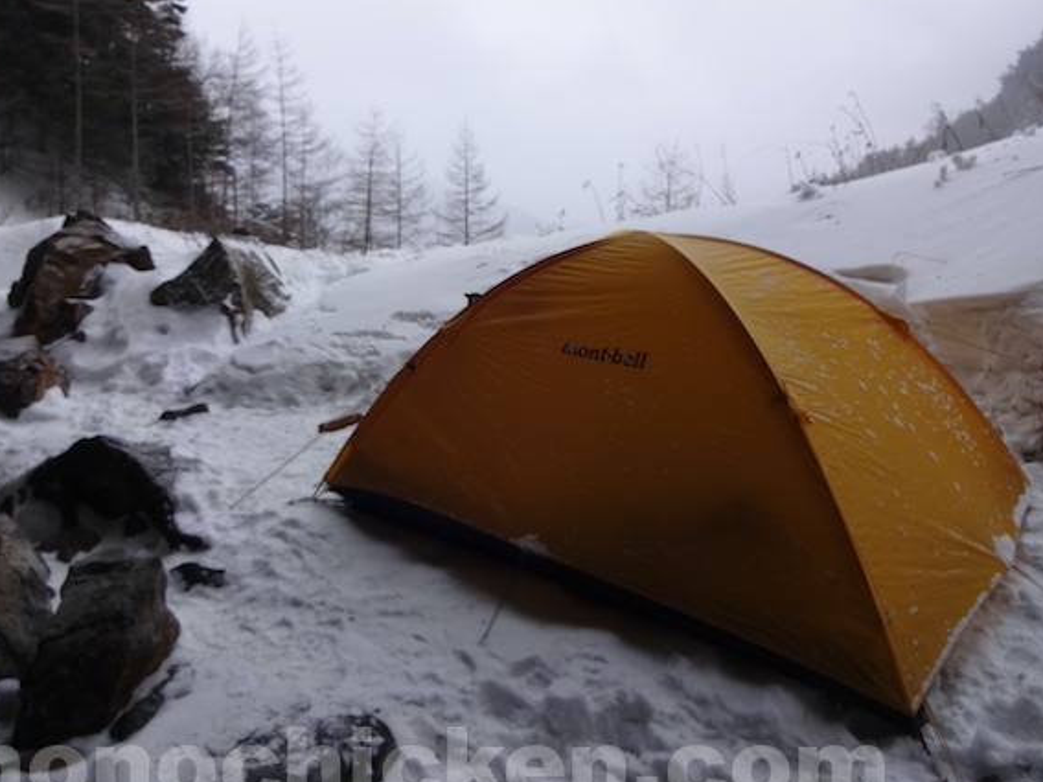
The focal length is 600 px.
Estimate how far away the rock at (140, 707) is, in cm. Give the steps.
Edge pixels: (108, 734), (180, 666)
Real span ~ 35.1 cm
Apparent span = sqrt((180 - 108)**2 + (734 - 666)**2) = 99 px
Distance = focal length * real span / apparent span = 600 * 35.1 / 99 = 212.7 cm
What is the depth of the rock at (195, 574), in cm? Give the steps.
Edge pixels: (171, 573), (224, 569)
Real span ~ 25.9 cm
Apparent span = sqrt((224 - 171)**2 + (573 - 569)**2) = 53 px
Distance = focal length * real span / apparent span = 600 * 25.9 / 53 = 293.2 cm
